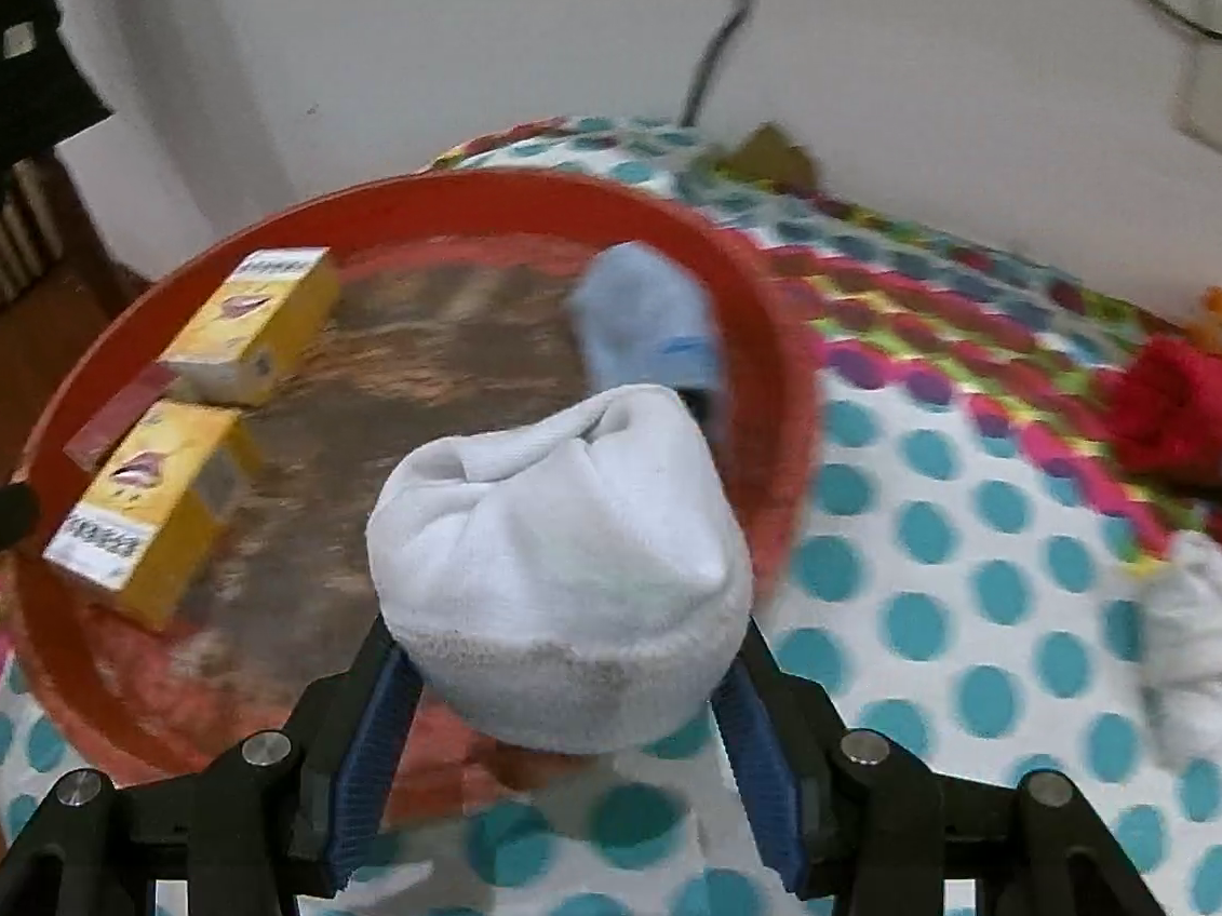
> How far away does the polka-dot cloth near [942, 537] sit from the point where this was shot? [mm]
About 197 millimeters.
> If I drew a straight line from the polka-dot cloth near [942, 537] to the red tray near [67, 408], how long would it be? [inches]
Close to 14.2 inches.
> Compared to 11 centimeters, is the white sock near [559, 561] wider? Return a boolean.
false
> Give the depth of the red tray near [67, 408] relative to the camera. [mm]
I'd say 243 millimeters.
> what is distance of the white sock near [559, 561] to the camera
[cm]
Maybe 8.9 centimeters.
